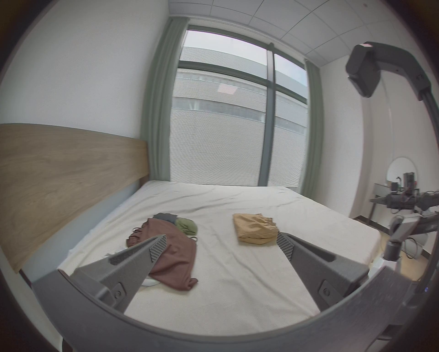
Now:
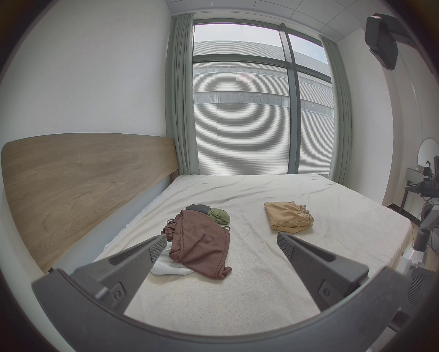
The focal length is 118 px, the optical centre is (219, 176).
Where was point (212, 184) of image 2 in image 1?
[182, 192]
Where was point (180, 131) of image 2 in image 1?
[154, 135]
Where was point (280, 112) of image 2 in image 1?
[255, 127]
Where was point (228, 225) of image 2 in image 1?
[195, 236]
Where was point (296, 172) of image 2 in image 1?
[266, 184]
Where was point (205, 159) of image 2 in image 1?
[177, 165]
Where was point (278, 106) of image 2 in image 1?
[254, 120]
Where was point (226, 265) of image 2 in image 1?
[192, 276]
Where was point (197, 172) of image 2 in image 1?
[168, 179]
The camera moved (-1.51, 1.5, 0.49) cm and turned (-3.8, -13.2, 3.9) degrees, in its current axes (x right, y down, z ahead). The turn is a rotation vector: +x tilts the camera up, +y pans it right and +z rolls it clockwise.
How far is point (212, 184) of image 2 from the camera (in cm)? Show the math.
In image 1: (182, 192)
Lens distortion: small
With the camera's turn undone = (182, 192) rotated by (3.8, 13.2, -3.9) degrees = (211, 185)
Disparity in x = 211 − 212 = -1 px, too small to triangulate
Estimated depth ≈ 115.3 cm
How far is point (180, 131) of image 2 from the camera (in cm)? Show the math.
In image 1: (154, 135)
Lens distortion: too large to triangulate
Estimated depth ≈ 131.2 cm
